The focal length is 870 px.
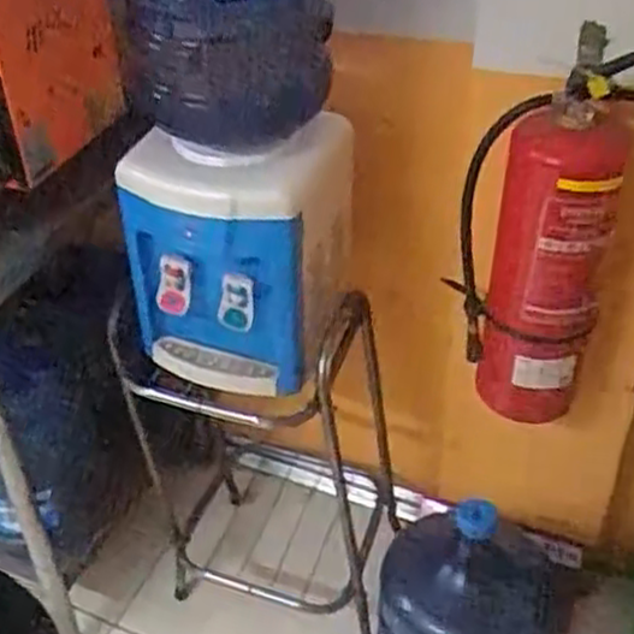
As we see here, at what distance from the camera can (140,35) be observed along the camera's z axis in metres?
1.20

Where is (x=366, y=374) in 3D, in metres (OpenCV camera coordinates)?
(0.090, 0.106, 1.630)

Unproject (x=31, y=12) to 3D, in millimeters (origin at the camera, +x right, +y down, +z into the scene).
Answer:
(-437, -468, 1288)

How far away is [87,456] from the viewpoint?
1.54 meters

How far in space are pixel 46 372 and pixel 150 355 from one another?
238 mm

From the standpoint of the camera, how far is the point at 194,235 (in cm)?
120.1

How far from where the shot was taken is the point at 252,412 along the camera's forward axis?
1.36m

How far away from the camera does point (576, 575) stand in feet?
5.40

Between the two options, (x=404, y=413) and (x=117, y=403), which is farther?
(x=404, y=413)

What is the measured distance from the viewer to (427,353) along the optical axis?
1715mm

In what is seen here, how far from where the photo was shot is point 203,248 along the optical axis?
120.2 centimetres

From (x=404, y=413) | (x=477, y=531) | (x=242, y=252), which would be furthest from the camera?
(x=404, y=413)

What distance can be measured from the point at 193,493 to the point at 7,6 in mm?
887

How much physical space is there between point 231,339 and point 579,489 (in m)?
0.72

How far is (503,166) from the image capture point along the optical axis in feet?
3.82

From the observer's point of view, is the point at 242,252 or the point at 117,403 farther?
the point at 117,403

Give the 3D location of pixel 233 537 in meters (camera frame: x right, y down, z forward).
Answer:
(-0.184, 0.484, 1.932)

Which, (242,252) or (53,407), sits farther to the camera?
(53,407)

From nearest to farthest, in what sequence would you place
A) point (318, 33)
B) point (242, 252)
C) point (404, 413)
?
point (318, 33) → point (242, 252) → point (404, 413)

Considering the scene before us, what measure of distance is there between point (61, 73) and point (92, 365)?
19.34 inches

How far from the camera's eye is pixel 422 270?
5.239 ft

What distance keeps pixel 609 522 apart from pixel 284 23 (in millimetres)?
1078

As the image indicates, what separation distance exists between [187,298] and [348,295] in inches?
13.74
